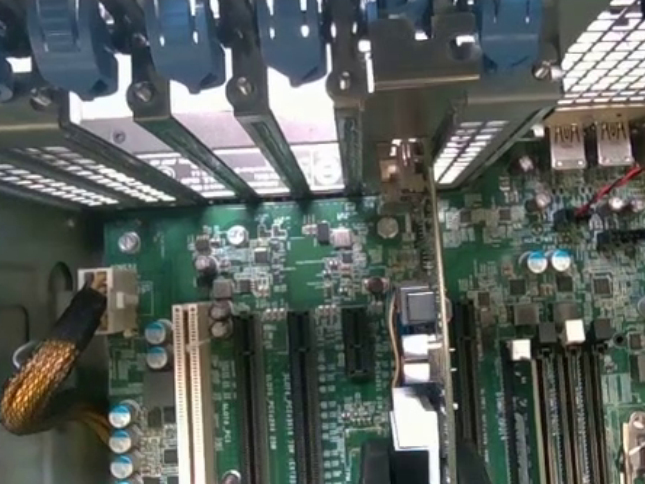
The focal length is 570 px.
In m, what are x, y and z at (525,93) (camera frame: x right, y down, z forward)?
(0.042, -0.031, 0.115)

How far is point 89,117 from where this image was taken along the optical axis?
0.12m

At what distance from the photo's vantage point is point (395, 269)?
22.2 cm

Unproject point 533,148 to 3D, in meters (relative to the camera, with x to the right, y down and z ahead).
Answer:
(0.082, -0.036, 0.215)

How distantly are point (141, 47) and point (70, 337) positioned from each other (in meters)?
0.09

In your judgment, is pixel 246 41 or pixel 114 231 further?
pixel 114 231

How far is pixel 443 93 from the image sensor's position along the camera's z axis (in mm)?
117

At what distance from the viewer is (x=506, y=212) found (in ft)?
0.72

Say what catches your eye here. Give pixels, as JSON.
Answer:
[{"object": "gpu", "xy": [416, 324]}]

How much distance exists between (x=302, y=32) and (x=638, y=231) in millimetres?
164

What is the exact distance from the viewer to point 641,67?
0.510 feet

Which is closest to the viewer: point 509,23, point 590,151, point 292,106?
point 509,23

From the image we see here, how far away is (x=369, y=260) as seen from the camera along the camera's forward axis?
0.22 m

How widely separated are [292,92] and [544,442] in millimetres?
169

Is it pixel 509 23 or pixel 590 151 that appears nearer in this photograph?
pixel 509 23

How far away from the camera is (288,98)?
120 millimetres

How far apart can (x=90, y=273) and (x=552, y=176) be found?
175 millimetres

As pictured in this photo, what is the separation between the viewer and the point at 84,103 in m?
0.12
